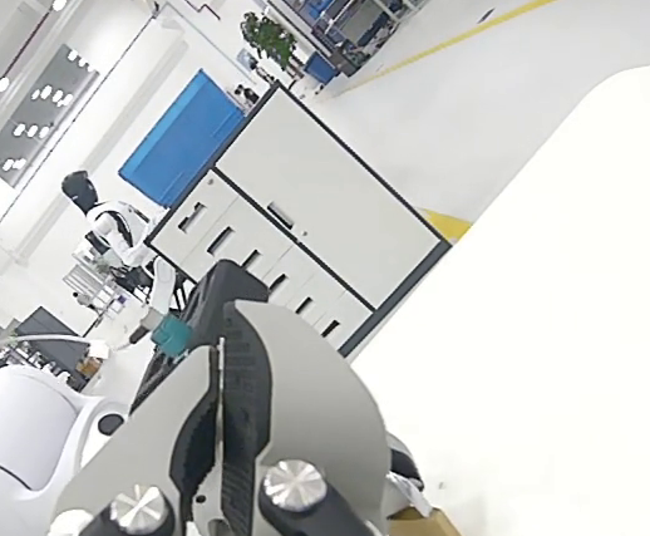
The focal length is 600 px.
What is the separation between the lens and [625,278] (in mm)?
397

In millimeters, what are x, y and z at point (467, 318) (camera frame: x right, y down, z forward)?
(107, 39, 500)

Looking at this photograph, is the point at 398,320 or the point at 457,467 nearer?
the point at 457,467

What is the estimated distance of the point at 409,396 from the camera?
48.4 cm

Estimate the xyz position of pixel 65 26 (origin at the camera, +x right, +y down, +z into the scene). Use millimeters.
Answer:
(-2612, -2509, 6015)

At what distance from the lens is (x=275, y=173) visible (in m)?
2.38

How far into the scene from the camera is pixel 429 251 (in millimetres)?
2646

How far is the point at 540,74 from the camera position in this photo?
3202 mm

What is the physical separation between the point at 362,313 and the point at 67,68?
4.94 m

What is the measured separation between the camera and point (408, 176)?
12.188 feet

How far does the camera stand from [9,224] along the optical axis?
5.70 metres

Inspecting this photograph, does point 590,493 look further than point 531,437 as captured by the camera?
No

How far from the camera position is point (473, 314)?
500 mm

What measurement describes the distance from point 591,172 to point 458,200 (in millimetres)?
2436

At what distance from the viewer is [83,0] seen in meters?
6.07

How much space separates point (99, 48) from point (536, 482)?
6.71 metres

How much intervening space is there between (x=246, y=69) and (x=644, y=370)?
667.1 centimetres

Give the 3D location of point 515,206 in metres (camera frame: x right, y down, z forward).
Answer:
(0.155, -0.050, 0.563)

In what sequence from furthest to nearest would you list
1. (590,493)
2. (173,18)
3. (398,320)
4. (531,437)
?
1. (173,18)
2. (398,320)
3. (531,437)
4. (590,493)

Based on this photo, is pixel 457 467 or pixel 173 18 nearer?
pixel 457 467

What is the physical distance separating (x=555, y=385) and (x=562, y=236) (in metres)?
0.14

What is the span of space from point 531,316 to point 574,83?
2627mm

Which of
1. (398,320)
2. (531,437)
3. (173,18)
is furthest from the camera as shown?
(173,18)
